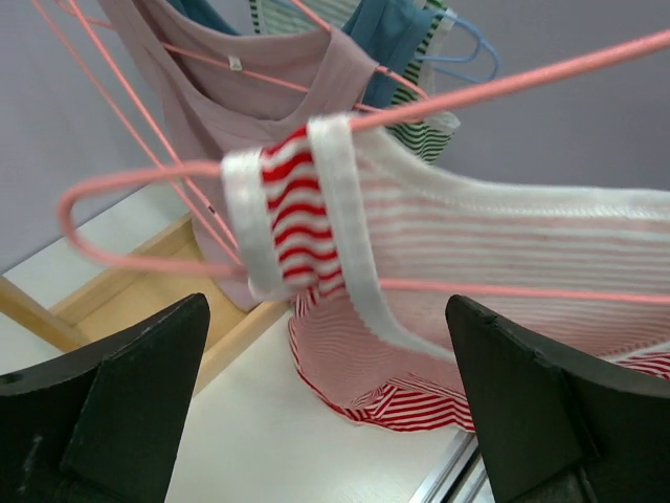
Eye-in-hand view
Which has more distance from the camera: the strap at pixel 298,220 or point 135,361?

the strap at pixel 298,220

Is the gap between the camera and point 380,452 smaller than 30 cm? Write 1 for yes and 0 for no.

0

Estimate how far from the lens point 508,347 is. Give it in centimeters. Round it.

about 10 cm

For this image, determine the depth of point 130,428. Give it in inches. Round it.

about 4 in

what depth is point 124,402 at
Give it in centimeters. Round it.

about 9 cm

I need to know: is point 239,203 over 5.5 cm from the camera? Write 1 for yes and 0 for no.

1

